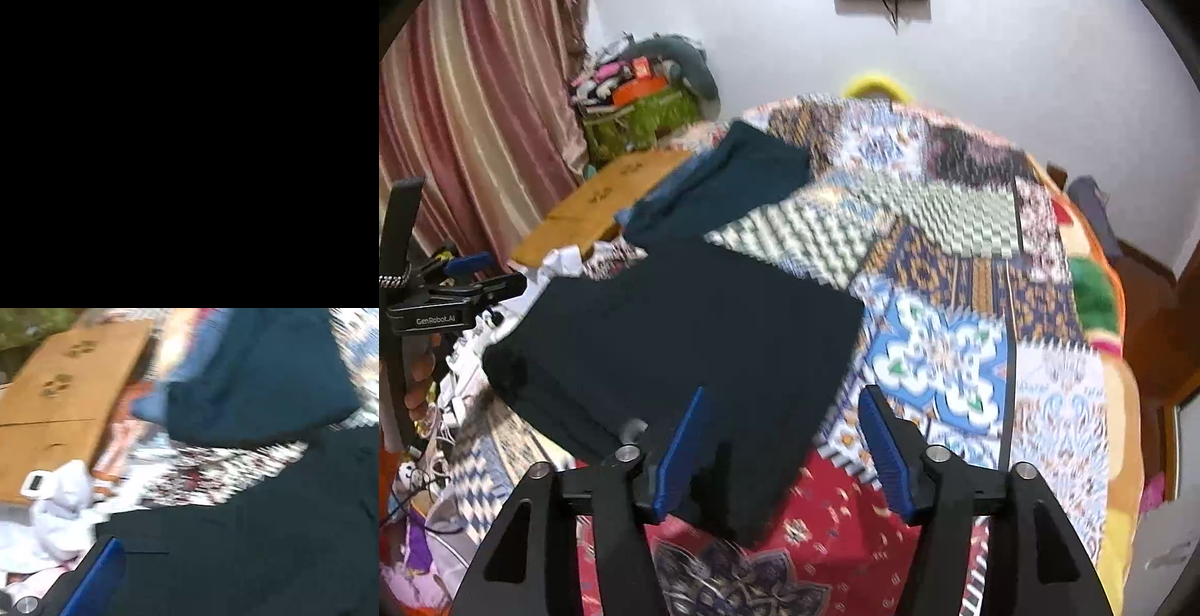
Determine the additional camera distance of the light brown wooden board seen at (56, 405) over the folded dark teal garment seen at (266, 374).
(A) 0.057 m
(B) 0.090 m
(C) 0.140 m
(D) 0.037 m
(C) 0.140 m
Compared with point (241, 353), is point (53, 356) closer to the camera?
(A) No
(B) Yes
(A) No
Depth reading at point (135, 574)?
(A) 0.258 m
(B) 1.155 m
(C) 0.546 m
(A) 0.258 m
Quick one: depth of point (336, 416)?
(A) 0.198 m
(B) 0.573 m
(C) 0.336 m
(C) 0.336 m
Which is closer: point (273, 346), point (165, 479)?
(A) point (273, 346)
(B) point (165, 479)
(B) point (165, 479)
Is point (184, 356) out past 0.2 m from the camera?
(A) Yes
(B) No
(A) Yes
Straight-line distance, the light brown wooden board seen at (56, 405) to the folded dark teal garment seen at (266, 374)?
(A) 0.207 m
(B) 0.393 m
(C) 0.109 m
(B) 0.393 m
